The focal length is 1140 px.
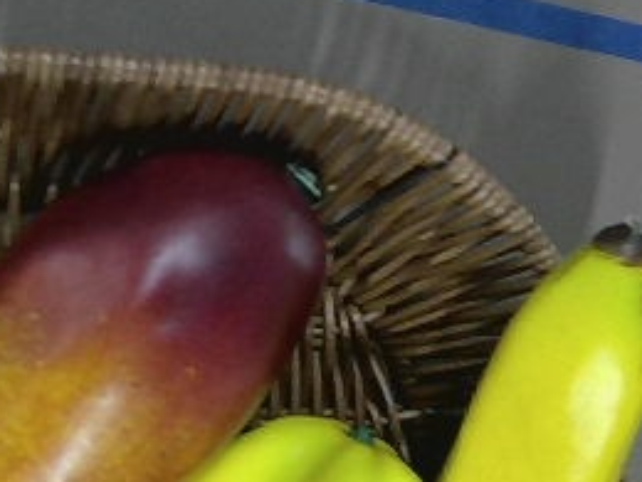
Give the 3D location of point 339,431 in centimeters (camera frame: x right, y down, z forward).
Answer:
(0.4, 4.4, 27.3)

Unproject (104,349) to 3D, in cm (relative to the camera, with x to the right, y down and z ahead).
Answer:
(-4.4, 2.2, 23.0)

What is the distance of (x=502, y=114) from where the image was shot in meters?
0.315

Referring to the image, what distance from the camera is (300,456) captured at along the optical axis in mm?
263

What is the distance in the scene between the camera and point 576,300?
0.249 metres

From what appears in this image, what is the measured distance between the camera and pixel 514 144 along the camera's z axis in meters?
0.318

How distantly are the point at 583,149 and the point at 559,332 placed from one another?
90mm

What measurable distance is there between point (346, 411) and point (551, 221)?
3.07 inches

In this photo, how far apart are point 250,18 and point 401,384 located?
106 mm

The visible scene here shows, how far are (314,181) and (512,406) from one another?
6.6cm

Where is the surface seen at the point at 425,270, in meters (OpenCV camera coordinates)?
(0.026, 0.007, 0.293)

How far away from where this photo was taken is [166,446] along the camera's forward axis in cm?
23.9

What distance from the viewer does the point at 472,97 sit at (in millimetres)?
311

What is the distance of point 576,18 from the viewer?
31.5 cm

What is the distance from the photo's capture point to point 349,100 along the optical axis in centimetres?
25.6

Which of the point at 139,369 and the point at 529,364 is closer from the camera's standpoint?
the point at 139,369

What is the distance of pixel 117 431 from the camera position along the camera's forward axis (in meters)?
0.233

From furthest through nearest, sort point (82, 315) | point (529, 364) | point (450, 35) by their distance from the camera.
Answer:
point (450, 35) > point (529, 364) > point (82, 315)

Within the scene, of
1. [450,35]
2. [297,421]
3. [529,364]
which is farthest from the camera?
[450,35]

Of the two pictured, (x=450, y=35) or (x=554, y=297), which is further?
(x=450, y=35)

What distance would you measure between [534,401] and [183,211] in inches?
3.35

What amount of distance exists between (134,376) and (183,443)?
20 millimetres

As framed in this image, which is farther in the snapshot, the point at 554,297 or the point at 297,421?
the point at 297,421
